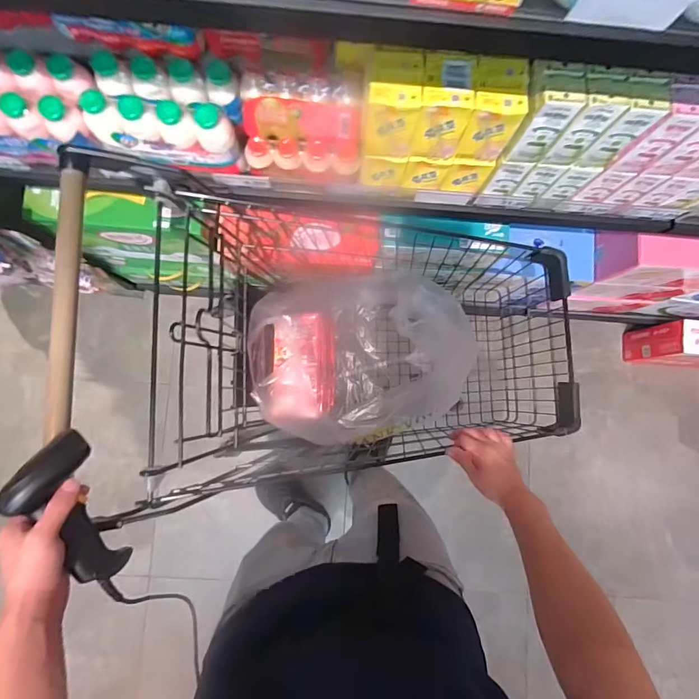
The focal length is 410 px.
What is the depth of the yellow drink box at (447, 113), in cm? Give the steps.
Edges: (453, 54), (437, 159)
Physical size ≈ 14.2 cm
Apparent size = √((453 - 437)² + (159 - 54)²) = 106 px
Depth = focal length × physical size / apparent size = 410 × 14.2 / 106 = 54.9 cm
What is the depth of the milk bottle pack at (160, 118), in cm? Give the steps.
Edges: (78, 105), (231, 118)
Physical size ≈ 22.9 cm
Apparent size = √((231 - 78)² + (118 - 105)²) = 154 px
Depth = focal length × physical size / apparent size = 410 × 22.9 / 154 = 61.0 cm
